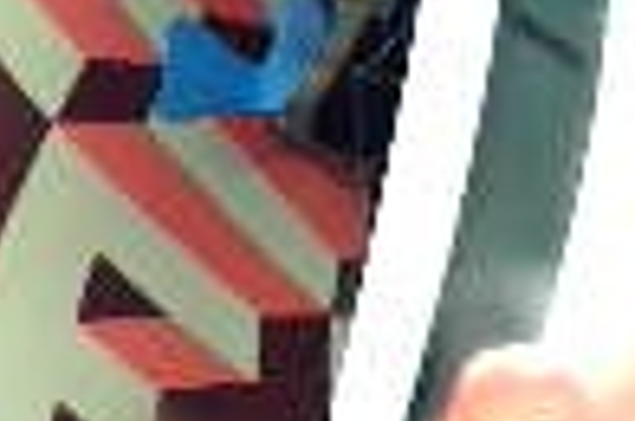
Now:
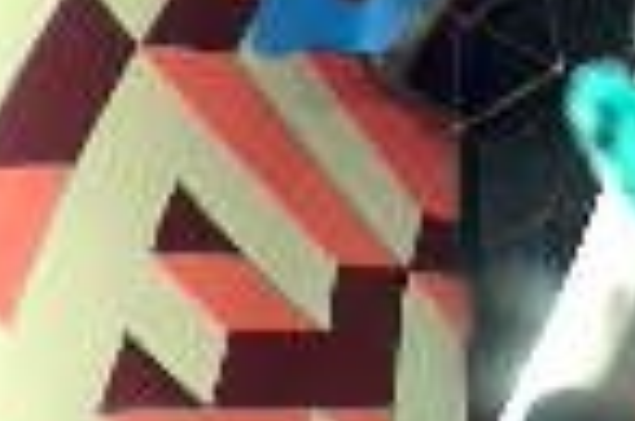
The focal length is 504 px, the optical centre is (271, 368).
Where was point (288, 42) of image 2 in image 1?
[193, 107]
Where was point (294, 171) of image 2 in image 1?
[211, 231]
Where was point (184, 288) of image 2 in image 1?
[111, 353]
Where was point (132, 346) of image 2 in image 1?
[65, 415]
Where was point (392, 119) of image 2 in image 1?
[300, 172]
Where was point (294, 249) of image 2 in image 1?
[217, 306]
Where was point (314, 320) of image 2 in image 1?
[242, 374]
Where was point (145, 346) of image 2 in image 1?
[77, 414]
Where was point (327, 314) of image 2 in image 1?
[254, 366]
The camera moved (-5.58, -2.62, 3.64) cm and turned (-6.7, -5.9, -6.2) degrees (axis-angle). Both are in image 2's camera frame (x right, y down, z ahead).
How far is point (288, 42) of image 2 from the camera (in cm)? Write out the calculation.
Match in image 1: (193, 107)
Lens distortion: too large to triangulate
Estimated depth ~ 149.8 cm
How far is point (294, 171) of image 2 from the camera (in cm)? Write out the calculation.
Match in image 1: (211, 231)
Lens distortion: too large to triangulate
Estimated depth ~ 186.5 cm
